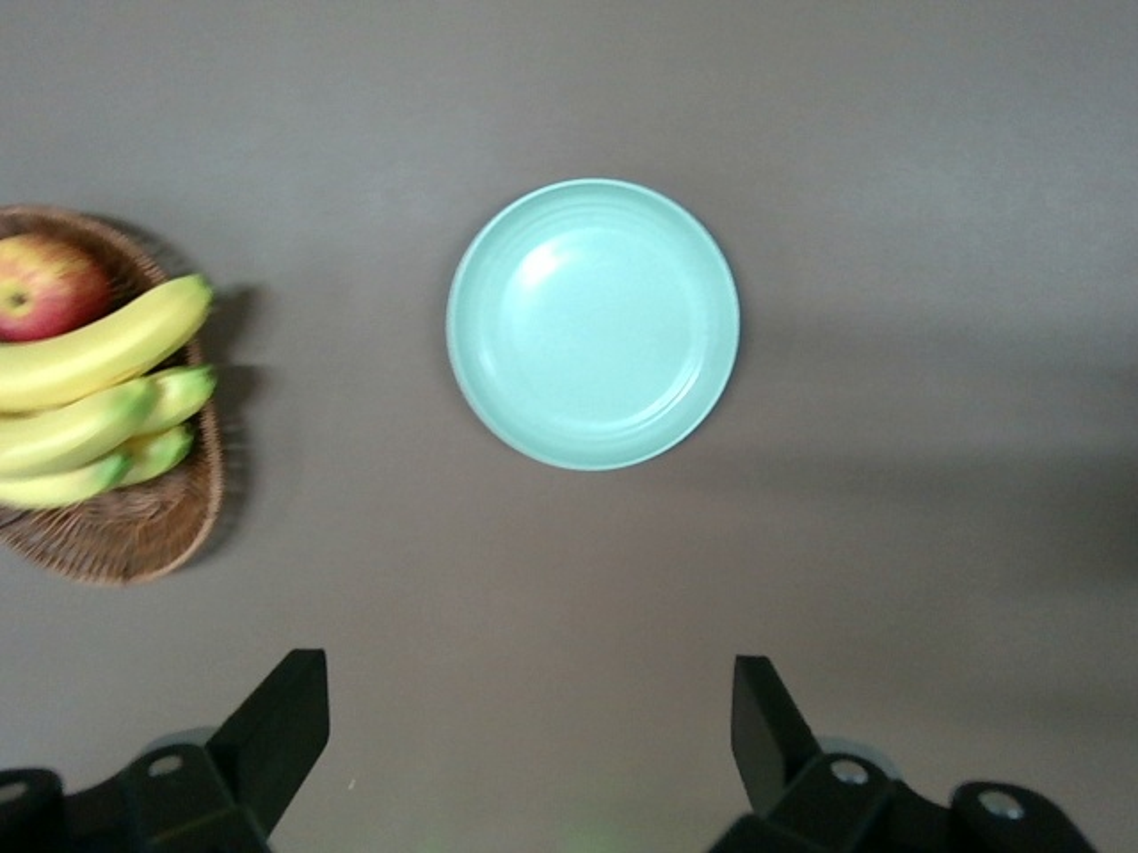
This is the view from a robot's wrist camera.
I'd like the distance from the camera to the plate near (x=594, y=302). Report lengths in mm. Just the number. 488
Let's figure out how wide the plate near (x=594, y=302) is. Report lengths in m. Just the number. 0.199
